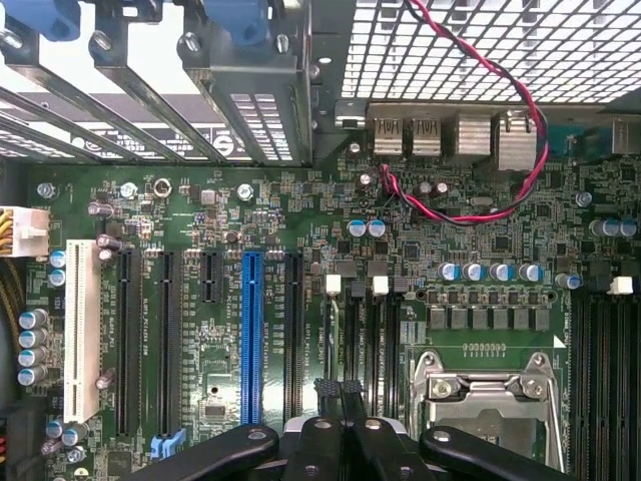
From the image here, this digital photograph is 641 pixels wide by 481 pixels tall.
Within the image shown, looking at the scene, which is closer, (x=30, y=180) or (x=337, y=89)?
(x=337, y=89)

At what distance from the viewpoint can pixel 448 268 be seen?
0.623 ft

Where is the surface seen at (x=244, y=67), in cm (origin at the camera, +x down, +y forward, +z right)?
(-4.0, 8.9, -1.7)

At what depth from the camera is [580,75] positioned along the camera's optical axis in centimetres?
13.6

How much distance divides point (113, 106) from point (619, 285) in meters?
0.220

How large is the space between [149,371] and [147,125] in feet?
0.402

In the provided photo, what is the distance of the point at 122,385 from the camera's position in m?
0.191

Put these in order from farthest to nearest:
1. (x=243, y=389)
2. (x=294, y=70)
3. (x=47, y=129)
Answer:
(x=243, y=389)
(x=47, y=129)
(x=294, y=70)

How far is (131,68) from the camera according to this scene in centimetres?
9.3

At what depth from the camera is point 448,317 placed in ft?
0.645

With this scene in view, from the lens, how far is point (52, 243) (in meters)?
0.196

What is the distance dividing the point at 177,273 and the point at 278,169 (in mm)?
72

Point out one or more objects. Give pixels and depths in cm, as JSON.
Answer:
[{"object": "metal processor socket", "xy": [480, 396], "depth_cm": 19.1}]

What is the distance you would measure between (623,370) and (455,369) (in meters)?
0.085

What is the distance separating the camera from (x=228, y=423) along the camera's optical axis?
19.7cm

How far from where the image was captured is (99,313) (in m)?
0.194

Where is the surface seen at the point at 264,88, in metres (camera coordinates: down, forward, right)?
(-0.039, 0.099, -0.014)

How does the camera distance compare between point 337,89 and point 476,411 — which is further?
point 476,411
